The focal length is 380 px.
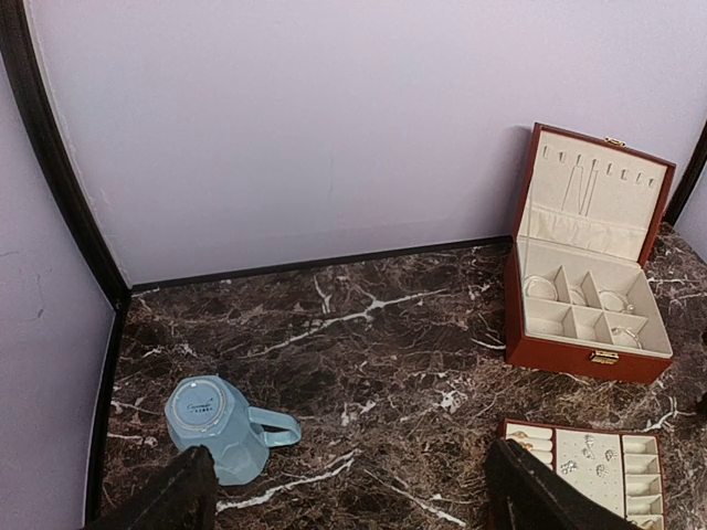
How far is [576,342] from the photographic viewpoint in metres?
0.375

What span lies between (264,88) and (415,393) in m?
0.385

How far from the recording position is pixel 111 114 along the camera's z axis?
368 millimetres

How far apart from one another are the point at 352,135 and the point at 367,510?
422 millimetres

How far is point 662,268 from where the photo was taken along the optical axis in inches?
21.56

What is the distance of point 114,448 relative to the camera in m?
0.339

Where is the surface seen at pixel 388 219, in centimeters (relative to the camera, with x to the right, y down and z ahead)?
(6.6, -7.0, 55.8)

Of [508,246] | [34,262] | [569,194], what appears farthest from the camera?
[508,246]

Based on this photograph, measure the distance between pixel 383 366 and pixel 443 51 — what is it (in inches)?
15.07

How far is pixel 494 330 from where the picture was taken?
1.526ft

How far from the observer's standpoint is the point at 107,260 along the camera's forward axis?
49.3 centimetres

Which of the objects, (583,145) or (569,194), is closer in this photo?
(583,145)

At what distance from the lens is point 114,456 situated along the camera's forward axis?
1.087ft

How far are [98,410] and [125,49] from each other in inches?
17.76

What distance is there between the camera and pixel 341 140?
1.503 feet

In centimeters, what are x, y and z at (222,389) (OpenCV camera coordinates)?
(-10.0, 10.1, 29.0)

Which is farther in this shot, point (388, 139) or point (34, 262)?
point (388, 139)

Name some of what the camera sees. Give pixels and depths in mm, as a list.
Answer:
- tray (598, 479): 287 mm
- cup (215, 425): 267 mm
- hinged box (552, 356): 395 mm
